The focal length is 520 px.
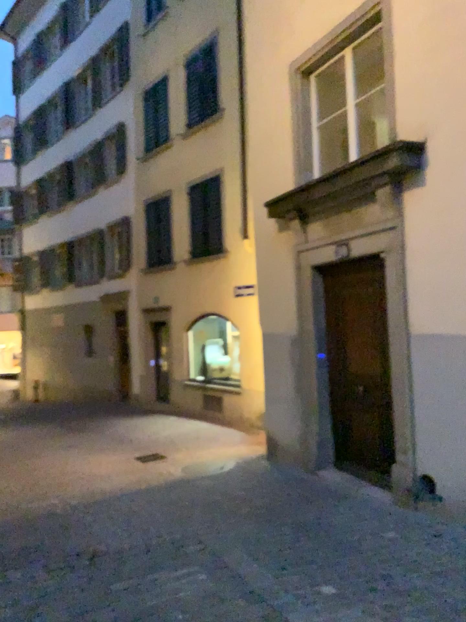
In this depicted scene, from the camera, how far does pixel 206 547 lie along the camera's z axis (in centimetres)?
388

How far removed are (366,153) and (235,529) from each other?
11.6 ft

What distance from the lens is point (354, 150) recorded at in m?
4.97

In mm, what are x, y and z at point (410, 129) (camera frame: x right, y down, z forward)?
(1536, -1510, 4488)

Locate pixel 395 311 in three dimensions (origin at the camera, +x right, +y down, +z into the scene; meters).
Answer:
(1.47, 0.06, 4.69)

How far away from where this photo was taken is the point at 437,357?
4.24 metres

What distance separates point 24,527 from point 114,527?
827mm

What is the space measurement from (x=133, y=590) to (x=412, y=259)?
3.29m

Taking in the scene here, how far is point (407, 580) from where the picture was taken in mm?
3150

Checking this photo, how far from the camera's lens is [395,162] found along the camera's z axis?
172 inches

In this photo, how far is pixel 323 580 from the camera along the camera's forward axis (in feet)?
10.5

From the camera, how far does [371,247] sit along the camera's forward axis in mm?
4961

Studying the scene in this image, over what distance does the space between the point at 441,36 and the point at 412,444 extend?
11.1 ft

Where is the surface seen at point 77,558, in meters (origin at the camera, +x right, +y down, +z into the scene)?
(-1.13, 1.86, 3.81)

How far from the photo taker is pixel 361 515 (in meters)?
4.32

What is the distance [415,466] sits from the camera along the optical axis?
4.50 meters
